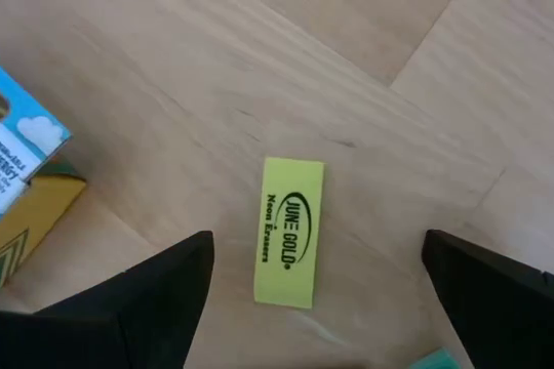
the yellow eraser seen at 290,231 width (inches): 0.8
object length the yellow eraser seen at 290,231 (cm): 4.7
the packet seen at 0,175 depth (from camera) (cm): 9.6
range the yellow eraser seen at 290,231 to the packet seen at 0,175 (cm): 8.7
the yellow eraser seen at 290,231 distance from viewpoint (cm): 10.8
